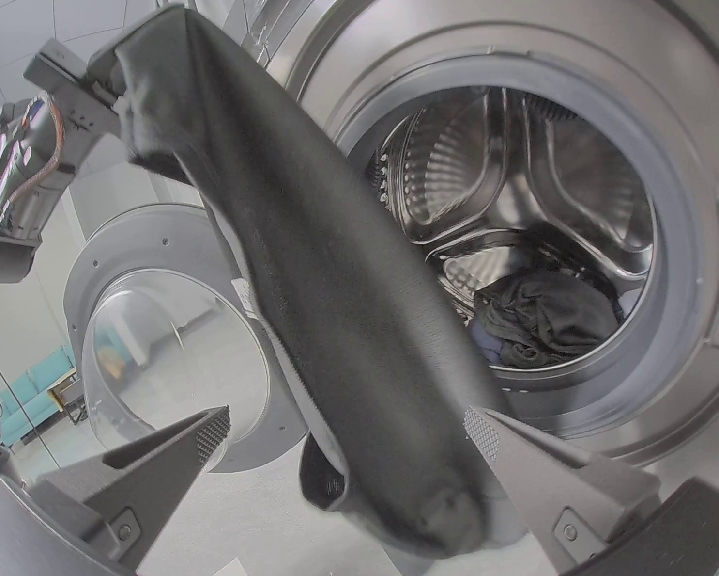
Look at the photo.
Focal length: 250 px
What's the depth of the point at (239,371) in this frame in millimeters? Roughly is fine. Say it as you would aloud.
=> three hundred twelve millimetres
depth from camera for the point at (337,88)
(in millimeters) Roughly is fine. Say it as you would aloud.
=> one hundred sixty-nine millimetres
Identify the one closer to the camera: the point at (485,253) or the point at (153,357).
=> the point at (153,357)
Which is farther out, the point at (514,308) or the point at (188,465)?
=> the point at (514,308)
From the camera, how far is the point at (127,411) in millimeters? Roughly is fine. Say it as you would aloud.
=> three hundred millimetres
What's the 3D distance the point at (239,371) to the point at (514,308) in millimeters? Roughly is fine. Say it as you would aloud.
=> three hundred eighty-three millimetres
